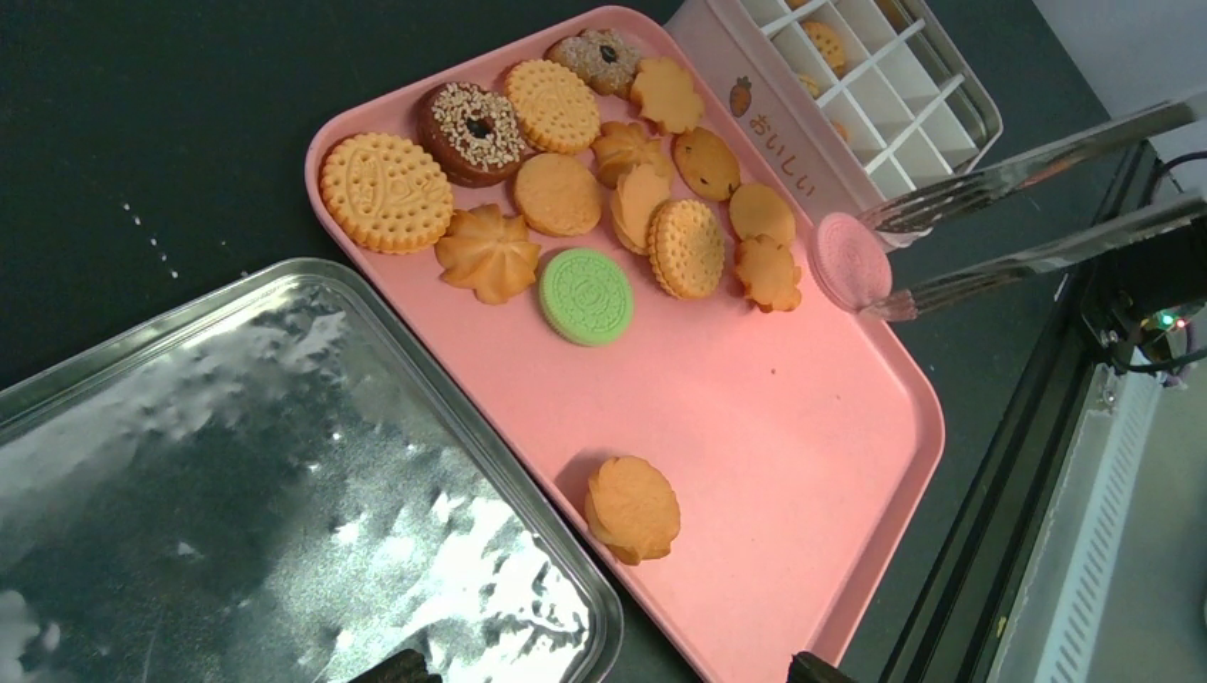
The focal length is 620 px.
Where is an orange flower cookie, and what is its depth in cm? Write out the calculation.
Location: (488, 255)
Opposite edges: (449, 230), (536, 278)
Size in the image = √((536 − 449)² + (278 − 230)²) = 99 px
Physical size ≈ 3.8 cm
Depth = focal length × physical size / size in the image = 620 × 3.8 / 99 = 23.8 cm
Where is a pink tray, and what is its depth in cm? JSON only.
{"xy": [777, 406], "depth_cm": 30.7}
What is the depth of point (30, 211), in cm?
18.3
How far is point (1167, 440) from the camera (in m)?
0.50
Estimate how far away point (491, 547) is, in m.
0.22
